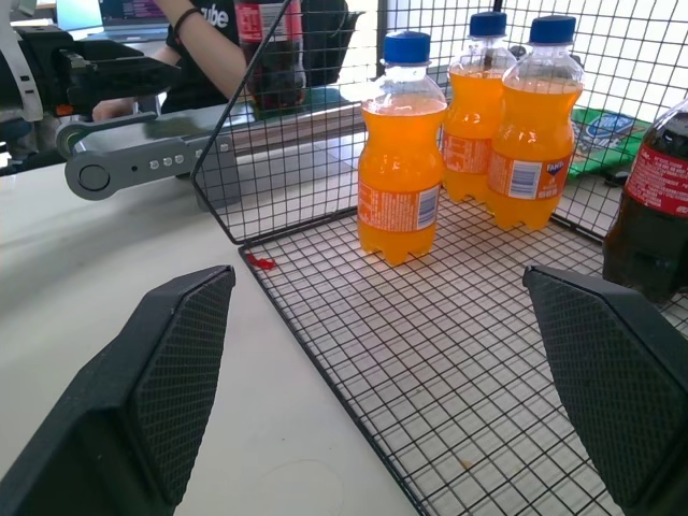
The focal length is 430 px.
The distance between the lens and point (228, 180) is 41.9 cm.
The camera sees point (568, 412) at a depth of 8.3 cm.
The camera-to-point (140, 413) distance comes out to 5.7 cm.
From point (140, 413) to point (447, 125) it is 37.3 cm.
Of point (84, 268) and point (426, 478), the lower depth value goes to point (426, 478).
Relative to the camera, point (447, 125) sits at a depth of 38.1 cm.
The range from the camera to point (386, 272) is 33.0 cm.
